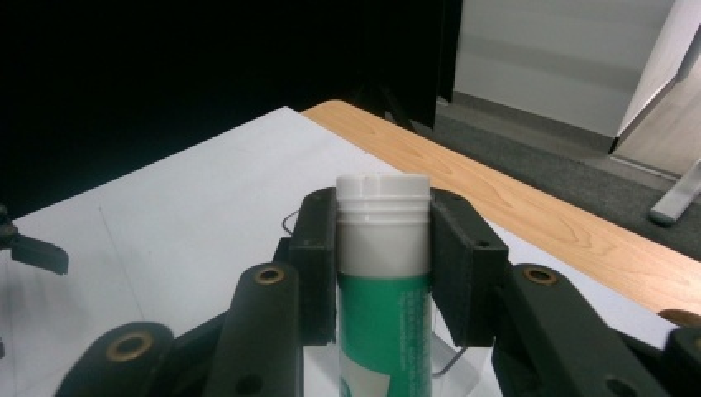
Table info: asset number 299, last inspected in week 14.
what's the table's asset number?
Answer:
The table's asset number is 299.
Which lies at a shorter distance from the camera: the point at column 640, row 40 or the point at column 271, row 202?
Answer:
point at column 271, row 202
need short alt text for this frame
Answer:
Gripper holding a green and white cylindrical container over a table
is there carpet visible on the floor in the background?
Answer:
Yes, dark grey carpet.
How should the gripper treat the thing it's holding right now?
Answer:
Keep a firm but moderate grip and hold it upright so it doesn't slip or get crushed.
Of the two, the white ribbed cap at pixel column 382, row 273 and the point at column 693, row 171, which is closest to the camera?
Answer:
white ribbed cap at pixel column 382, row 273
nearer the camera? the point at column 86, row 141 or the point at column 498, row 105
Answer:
point at column 86, row 141
